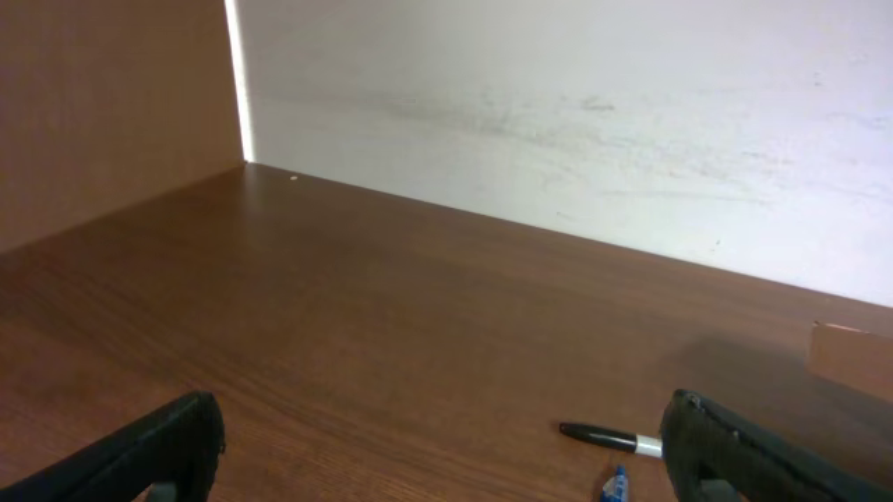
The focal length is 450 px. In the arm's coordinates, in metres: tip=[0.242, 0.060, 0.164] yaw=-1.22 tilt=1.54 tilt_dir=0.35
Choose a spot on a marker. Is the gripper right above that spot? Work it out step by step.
Marker: pixel (624, 441)
Spot straight below the gripper: below the image
Offset right in the image: about 0.142 m
Offset up in the image: about 0.143 m
Image right, in the arm's axes = (cos(yaw), sin(yaw)) = (cos(-1.22), sin(-1.22)) = (0.344, -0.939)
Image up, in the arm's axes = (-sin(yaw), cos(yaw)) = (0.939, 0.344)
Move = offset right * image right + offset up * image up = 0.142 * (0.344, -0.939) + 0.143 * (0.939, 0.344) = (0.183, -0.084) m
Goal = tip + move = (0.242, 0.060) + (0.183, -0.084) = (0.425, -0.024) m
Length of the move = sqrt(0.183^2 + (-0.084)^2) = 0.201 m
Lined up (within 0.02 m)? 0.201 >= 0.02, so no
